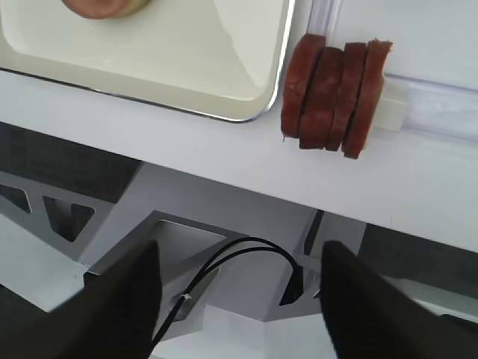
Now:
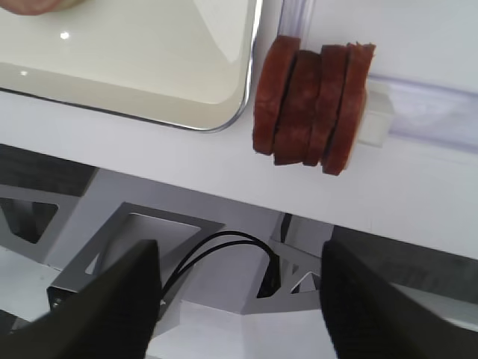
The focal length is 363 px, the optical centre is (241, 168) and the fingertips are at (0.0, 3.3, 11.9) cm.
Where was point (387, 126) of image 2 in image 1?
[403, 113]
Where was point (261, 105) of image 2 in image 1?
[289, 87]
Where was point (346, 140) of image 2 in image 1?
[364, 121]
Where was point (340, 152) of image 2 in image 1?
[359, 132]
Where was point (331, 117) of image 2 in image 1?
[351, 100]
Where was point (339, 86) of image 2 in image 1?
[359, 73]
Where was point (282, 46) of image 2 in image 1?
[310, 40]
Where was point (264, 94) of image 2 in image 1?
[292, 78]
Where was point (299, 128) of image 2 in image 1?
[323, 111]
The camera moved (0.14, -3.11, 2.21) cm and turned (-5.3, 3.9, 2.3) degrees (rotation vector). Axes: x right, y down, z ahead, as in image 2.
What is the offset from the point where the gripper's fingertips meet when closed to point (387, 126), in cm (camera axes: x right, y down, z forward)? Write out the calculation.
Same point in image 1: (403, 113)
Lens distortion: small
Corrected for the turn = (403, 113) rotated by (5.3, -3.9, -2.3) degrees = (374, 74)
Shift in y = 74 - 126 = -52 px
Pixels from centre = 74 - 168 = -94 px
Depth = (focal length · move down - pixels from centre · move ahead) / shift = (363 · (-3.11) - (-94) · 2.21) / (-52) = (-1128.93 - (-207.74)) / (-52) = -921.19 / (-52) = 17.7 cm
Right of the camera = (x - centre x) · depth / focal length = (387 - 241) · 17.7 / 363 = 7.1 cm
Down from the camera = (y - centre y) · depth / focal length = (126 - 168) · 17.7 / 363 = -2.0 cm
From the fingertips = (right, down, depth) - fingertips = (7.1, -2.0, 17.7) - (0.0, 3.3, 11.9) = (7.1, -5.3, 5.8) cm
Between the fingers? no
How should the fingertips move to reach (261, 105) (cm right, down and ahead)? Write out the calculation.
Same point in image 1: (289, 87)
Lens distortion: small
Corrected for the turn = (289, 87) rotated by (5.3, -3.9, -2.3) degrees = (261, 50)
Shift in y = 50 - 105 = -55 px
Pixels from centre = 50 - 168 = -118 px
Depth = (focal length · move down - pixels from centre · move ahead) / shift = (363 · (-3.11) - (-118) · 2.21) / (-55) = (-1128.93 - (-260.78)) / (-55) = -868.15 / (-55) = 15.8 cm
Right of the camera = (x - centre x) · depth / focal length = (261 - 241) · 15.8 / 363 = 0.9 cm
Down from the camera = (y - centre y) · depth / focal length = (105 - 168) · 15.8 / 363 = -2.7 cm
From the fingertips = (right, down, depth) - fingertips = (0.9, -2.7, 15.8) - (0.0, 3.3, 11.9) = (0.9, -6.0, 3.9) cm
Between the fingers? no
